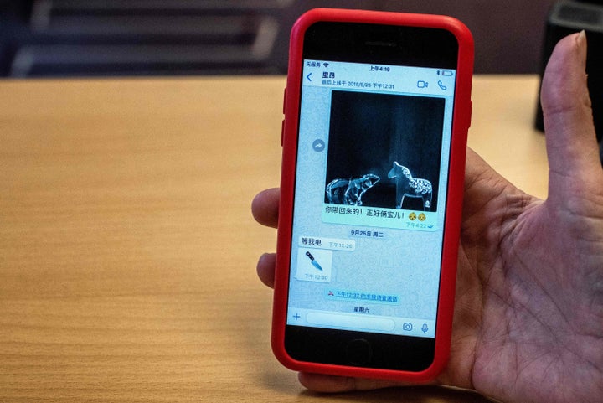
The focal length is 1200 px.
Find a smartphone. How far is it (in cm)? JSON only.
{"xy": [370, 193], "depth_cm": 46.5}
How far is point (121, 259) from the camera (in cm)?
52.9
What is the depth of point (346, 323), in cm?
46.2
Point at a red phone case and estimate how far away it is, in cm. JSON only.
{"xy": [452, 187], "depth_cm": 46.1}
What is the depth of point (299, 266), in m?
0.47
